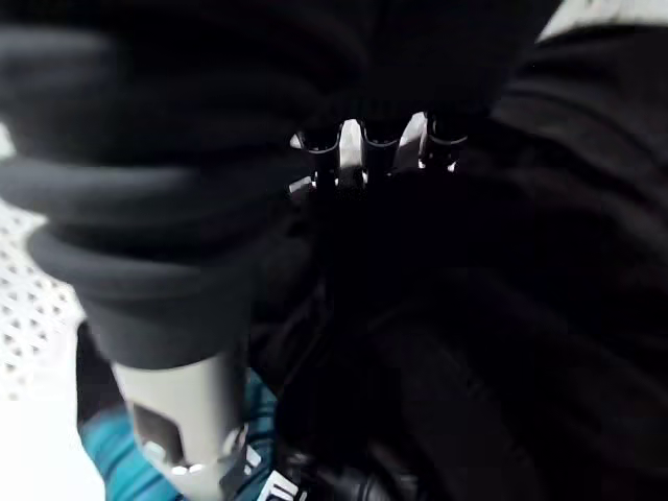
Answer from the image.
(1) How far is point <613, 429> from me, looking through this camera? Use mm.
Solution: About 121 millimetres.
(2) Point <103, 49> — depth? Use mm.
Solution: About 36 millimetres.
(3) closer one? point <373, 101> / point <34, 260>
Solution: Point <34, 260>.
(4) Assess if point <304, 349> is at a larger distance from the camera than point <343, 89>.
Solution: Yes.
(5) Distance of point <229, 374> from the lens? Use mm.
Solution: About 64 millimetres.
